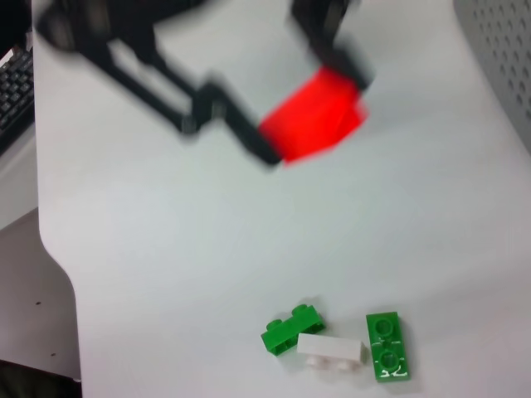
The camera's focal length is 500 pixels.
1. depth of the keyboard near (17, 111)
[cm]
Approximately 69.9 cm.
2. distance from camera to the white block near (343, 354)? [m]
Approximately 0.242 m.
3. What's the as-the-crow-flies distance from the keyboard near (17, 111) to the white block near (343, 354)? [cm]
Approximately 62.9 cm.
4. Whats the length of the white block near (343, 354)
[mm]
Approximately 32 mm.
